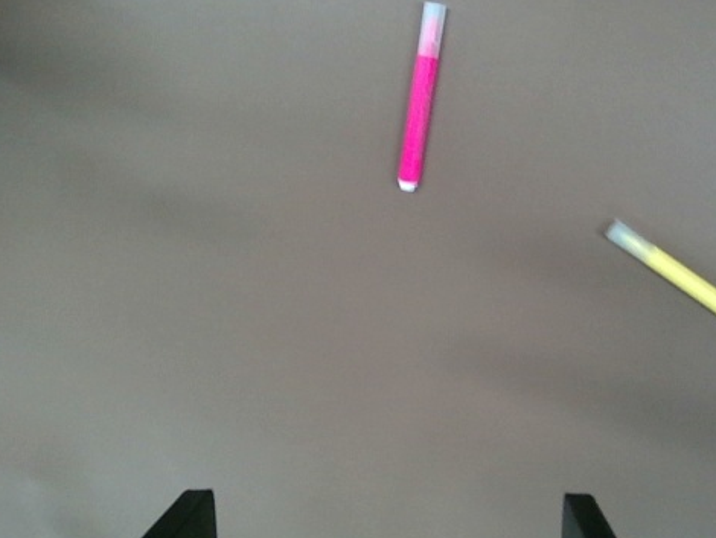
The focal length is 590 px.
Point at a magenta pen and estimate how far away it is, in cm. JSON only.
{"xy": [433, 20], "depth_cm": 41.2}
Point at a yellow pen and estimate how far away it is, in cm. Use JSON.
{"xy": [622, 236], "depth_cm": 45.7}
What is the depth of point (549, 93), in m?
0.430
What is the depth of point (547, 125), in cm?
43.8
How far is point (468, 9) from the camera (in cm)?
41.5
